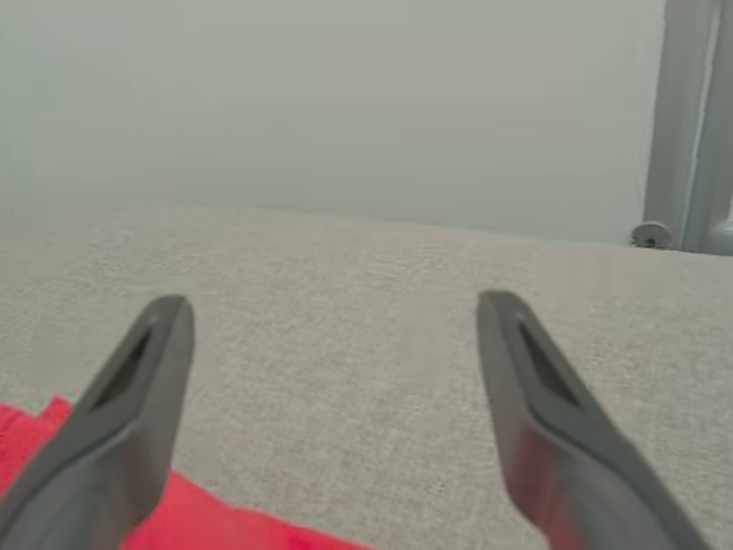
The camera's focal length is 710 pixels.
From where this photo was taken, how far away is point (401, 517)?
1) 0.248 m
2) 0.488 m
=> 1) 0.248 m
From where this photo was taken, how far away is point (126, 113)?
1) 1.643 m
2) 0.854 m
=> 2) 0.854 m
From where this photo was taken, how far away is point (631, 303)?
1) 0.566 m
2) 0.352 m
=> 2) 0.352 m
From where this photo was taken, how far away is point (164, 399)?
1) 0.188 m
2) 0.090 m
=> 2) 0.090 m
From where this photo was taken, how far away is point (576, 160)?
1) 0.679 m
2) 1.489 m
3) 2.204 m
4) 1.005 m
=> 1) 0.679 m
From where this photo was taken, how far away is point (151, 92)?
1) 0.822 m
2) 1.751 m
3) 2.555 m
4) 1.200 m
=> 1) 0.822 m
